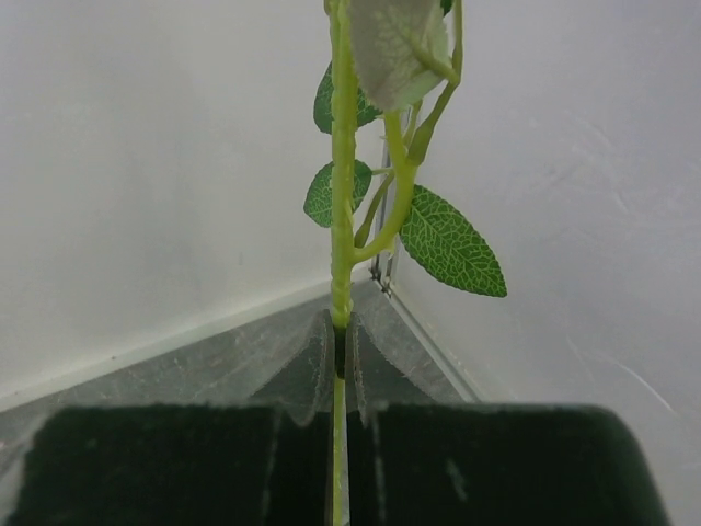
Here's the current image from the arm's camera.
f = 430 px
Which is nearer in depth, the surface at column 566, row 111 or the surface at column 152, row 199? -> surface at column 566, row 111
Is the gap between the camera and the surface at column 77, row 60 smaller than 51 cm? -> yes
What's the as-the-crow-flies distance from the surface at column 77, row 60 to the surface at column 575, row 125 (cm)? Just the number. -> 40
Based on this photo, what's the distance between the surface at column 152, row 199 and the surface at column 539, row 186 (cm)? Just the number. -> 38
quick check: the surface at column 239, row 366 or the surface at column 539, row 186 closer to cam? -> surface at column 539, row 186
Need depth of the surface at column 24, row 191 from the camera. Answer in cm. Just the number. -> 38
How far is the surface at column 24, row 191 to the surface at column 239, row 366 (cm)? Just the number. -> 29
